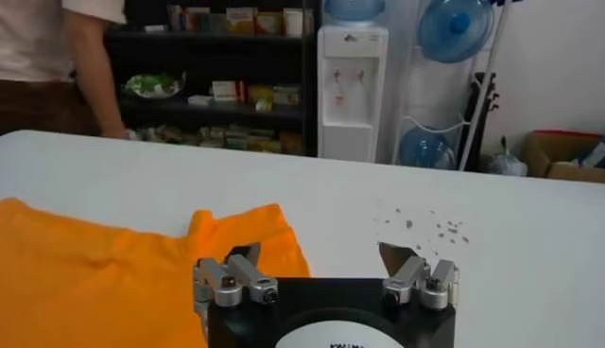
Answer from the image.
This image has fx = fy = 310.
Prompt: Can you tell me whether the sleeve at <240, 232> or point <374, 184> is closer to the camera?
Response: sleeve at <240, 232>

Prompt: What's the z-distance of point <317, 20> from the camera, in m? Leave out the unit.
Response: 1.526

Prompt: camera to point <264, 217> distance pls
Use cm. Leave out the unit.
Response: 43.3

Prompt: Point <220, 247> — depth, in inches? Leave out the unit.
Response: 15.3

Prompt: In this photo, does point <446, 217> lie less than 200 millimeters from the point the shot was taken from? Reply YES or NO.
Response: NO

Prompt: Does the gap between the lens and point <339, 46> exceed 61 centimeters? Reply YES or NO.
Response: YES

